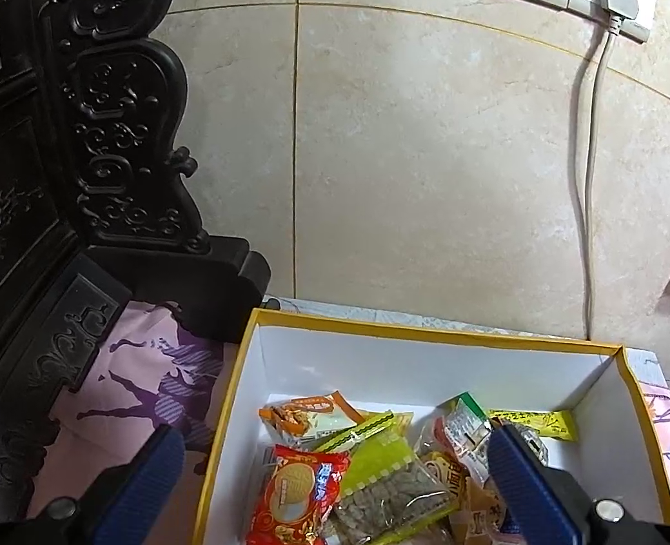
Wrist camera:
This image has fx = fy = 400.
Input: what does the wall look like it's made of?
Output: it looks like beige ceramic or stone tiles.
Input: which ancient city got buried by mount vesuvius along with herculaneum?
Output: pompeii
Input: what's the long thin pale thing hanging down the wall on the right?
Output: a power cable
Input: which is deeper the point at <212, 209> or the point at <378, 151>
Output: the point at <212, 209>
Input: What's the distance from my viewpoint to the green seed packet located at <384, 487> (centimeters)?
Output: 24.3 centimeters
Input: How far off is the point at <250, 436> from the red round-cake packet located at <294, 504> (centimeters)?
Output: 7.7 centimeters
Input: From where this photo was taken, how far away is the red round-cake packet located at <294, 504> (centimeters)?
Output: 23.0 centimeters
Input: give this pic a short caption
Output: box of packaged snacks by a tiled wall
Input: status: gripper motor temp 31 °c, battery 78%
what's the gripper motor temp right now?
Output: 31 °c
